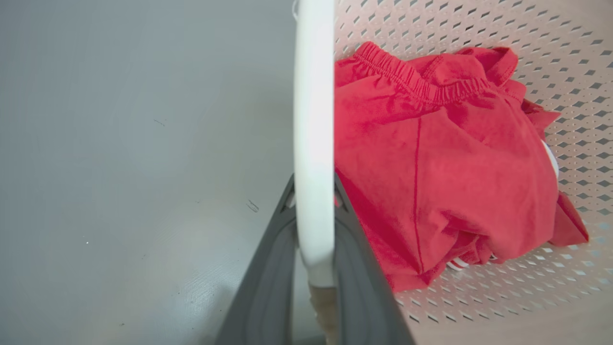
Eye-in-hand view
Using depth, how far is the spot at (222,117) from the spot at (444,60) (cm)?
About 21.4 cm.

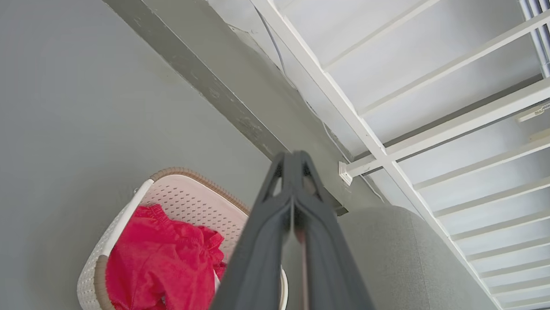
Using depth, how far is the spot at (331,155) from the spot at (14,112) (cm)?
About 86.6 cm.

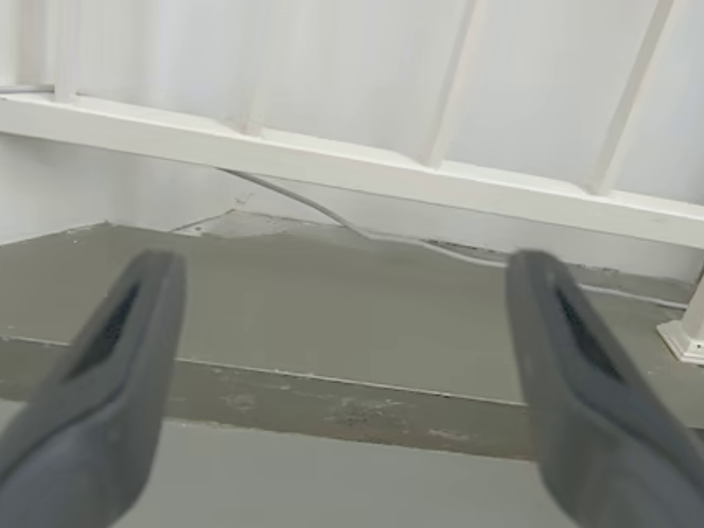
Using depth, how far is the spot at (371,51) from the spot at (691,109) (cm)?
About 42.7 cm.

